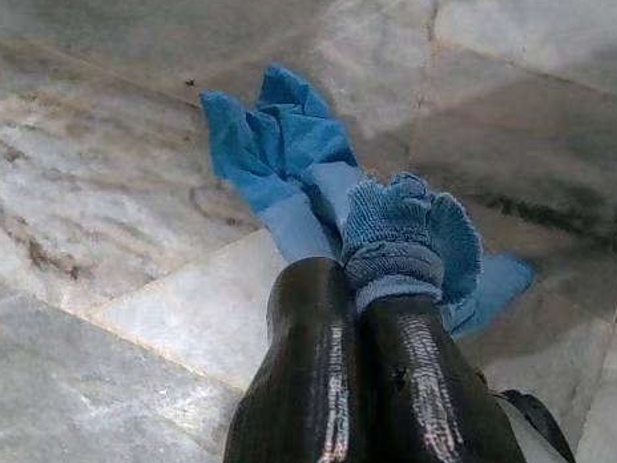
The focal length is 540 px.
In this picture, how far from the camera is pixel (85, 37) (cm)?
70.0 cm
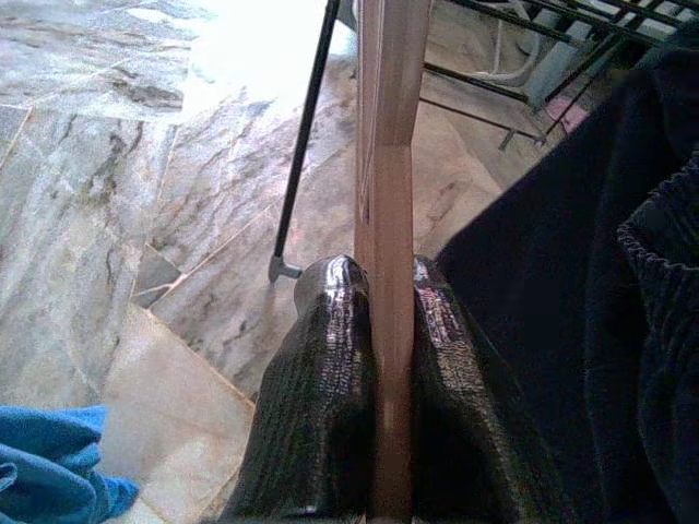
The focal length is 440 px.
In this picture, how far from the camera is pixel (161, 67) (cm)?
110.1 cm
